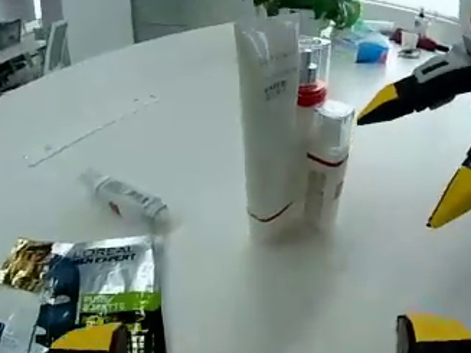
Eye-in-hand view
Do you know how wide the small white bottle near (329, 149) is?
3.1 centimetres.
